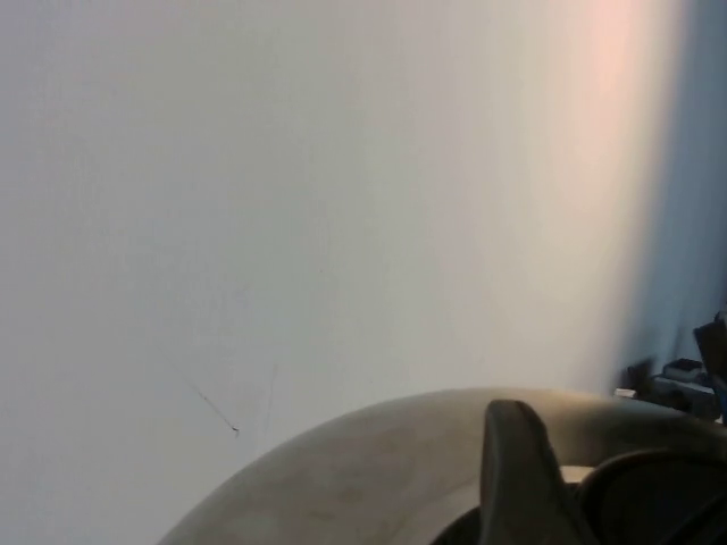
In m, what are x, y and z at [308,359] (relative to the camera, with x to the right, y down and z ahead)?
(-0.046, 0.070, 0.619)

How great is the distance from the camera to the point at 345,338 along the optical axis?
0.647m

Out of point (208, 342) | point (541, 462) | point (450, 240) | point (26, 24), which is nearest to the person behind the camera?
point (541, 462)

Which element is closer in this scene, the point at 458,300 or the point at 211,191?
the point at 211,191

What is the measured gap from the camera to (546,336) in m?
0.909

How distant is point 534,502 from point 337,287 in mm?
543

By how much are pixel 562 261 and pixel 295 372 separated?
43.9 centimetres

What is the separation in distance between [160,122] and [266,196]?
0.342ft

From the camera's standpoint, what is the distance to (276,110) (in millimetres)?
530

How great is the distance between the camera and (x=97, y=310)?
0.448 metres

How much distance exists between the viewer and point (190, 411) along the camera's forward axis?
53.5 cm

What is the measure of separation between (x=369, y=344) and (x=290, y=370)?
0.326ft

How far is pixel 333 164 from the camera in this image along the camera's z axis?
581mm

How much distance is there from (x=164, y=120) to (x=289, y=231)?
0.139m

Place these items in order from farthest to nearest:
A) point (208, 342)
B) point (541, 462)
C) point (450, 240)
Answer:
point (450, 240) → point (208, 342) → point (541, 462)

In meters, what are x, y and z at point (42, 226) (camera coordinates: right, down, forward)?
(-0.189, -0.033, 0.412)

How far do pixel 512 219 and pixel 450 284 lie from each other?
119mm

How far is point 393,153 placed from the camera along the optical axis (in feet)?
2.063

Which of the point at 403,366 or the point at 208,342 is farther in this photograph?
the point at 403,366

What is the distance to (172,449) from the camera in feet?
1.737

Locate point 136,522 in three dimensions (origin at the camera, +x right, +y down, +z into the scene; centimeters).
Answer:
(-16.7, 18.2, 52.0)

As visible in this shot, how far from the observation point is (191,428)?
1.772 feet

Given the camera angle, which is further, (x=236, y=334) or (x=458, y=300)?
(x=458, y=300)
